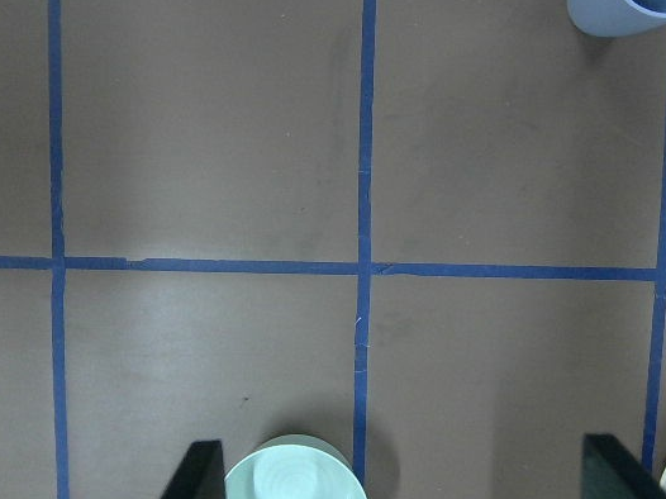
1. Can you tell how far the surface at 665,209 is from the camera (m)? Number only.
0.450
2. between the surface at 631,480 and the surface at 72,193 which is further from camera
surface at 72,193
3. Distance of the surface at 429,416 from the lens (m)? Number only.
0.480
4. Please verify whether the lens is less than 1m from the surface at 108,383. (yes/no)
Yes
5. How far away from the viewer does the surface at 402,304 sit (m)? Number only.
0.470
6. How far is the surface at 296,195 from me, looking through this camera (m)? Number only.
0.464
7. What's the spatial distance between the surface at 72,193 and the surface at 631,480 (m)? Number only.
0.451
